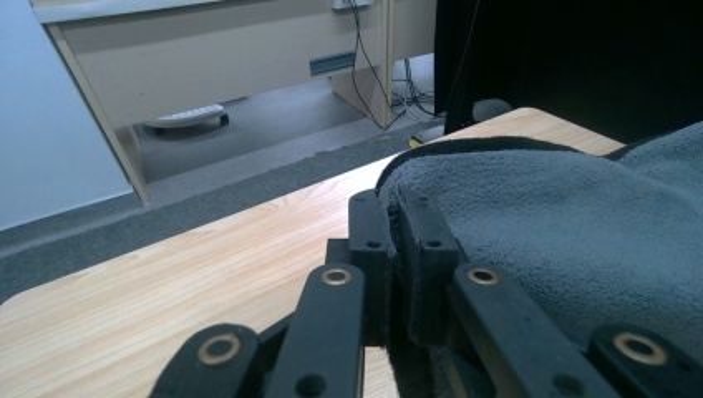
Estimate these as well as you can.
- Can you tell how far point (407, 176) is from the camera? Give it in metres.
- Its depth is about 0.127 m.
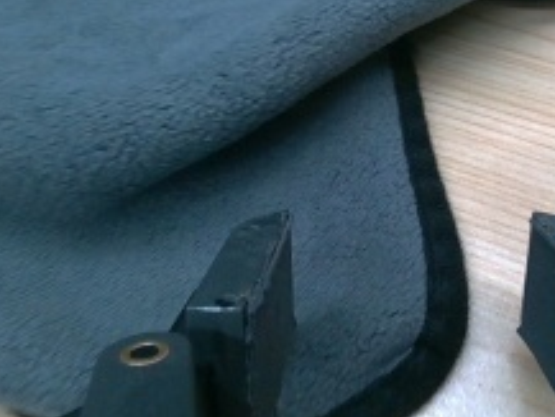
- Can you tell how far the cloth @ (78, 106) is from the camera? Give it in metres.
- Its depth is about 0.131 m.
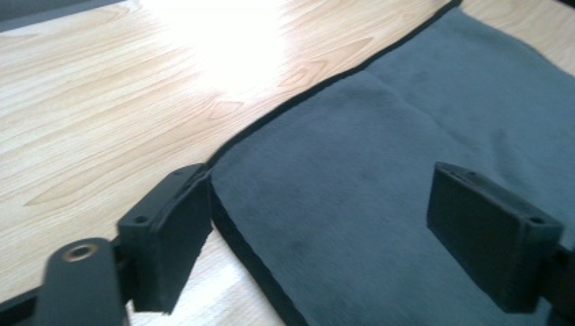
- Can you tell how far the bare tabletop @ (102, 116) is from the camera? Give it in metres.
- Its depth is about 0.220 m.
